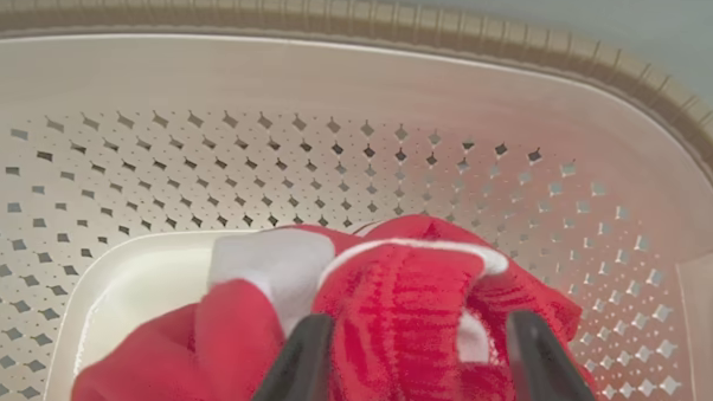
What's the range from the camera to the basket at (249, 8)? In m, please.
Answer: About 0.174 m from the camera.
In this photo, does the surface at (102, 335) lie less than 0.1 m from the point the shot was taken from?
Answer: Nope.
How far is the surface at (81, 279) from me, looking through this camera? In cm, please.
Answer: I'd say 25.9 cm.
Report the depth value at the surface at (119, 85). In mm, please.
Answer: About 202 mm.
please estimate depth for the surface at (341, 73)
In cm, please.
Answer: Maybe 18.6 cm.
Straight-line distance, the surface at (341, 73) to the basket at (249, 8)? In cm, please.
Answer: About 3.2 cm, straight-line.
